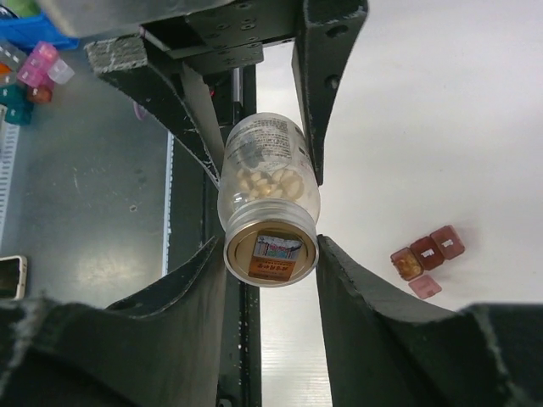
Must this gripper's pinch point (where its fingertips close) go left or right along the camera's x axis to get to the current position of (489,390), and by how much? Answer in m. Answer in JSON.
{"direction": "right", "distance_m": 0.022}

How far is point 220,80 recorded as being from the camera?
0.564 meters

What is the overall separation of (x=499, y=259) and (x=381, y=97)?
27.8 cm

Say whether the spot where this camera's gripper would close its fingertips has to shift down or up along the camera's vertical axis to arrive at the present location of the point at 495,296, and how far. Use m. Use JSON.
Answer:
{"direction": "down", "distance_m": 0.097}

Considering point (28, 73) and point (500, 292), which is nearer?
point (500, 292)

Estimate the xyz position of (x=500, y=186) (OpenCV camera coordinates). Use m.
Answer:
(0.301, -0.026, 0.440)

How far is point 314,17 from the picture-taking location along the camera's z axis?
0.111 metres

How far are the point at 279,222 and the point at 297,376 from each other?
2.72 inches

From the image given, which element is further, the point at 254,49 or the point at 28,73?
the point at 28,73

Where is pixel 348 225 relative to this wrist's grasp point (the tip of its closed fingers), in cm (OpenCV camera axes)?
(10.5, 1.2, 32.5)

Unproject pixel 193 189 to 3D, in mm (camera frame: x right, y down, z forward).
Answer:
(-134, -26, 540)

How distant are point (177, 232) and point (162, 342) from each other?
51.8 cm

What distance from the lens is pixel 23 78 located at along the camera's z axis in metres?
0.623

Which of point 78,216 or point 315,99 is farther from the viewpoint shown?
point 78,216

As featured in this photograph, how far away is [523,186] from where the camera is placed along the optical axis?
433 mm

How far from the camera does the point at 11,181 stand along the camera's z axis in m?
0.636

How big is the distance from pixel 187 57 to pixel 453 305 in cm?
42.7

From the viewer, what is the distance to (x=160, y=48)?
139 mm

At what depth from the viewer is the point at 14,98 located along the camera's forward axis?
2.069 feet

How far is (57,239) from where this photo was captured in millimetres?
580

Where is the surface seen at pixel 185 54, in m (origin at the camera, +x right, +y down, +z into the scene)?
(-0.042, -0.070, 0.152)

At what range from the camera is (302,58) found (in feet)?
0.453

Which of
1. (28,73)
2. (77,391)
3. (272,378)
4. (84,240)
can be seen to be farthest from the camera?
(28,73)

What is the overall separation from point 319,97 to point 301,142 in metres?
0.034

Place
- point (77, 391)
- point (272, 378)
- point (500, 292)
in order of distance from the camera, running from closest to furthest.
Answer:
point (77, 391)
point (500, 292)
point (272, 378)

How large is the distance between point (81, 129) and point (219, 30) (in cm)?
60.2

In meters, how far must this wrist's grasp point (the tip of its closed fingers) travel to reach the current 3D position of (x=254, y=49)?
0.098
